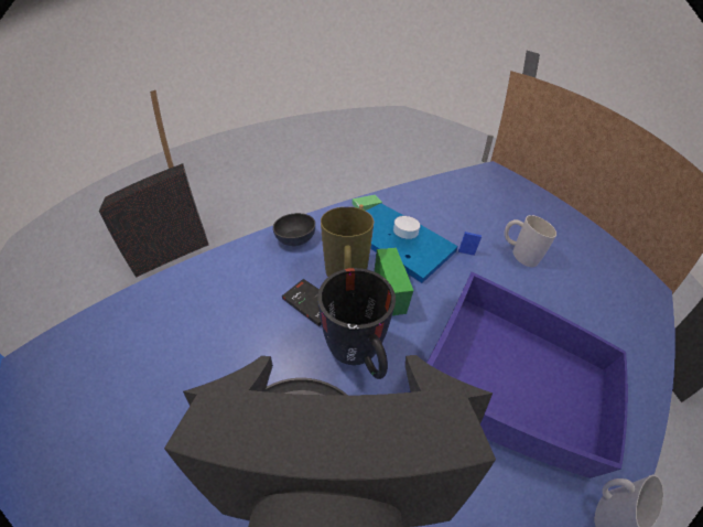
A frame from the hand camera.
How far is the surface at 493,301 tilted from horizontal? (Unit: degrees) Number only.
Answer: 90
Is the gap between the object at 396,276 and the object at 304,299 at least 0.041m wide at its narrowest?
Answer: yes
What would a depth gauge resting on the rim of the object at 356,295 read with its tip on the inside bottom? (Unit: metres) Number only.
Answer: 0.106
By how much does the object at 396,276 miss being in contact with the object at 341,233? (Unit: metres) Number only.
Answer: 0.010
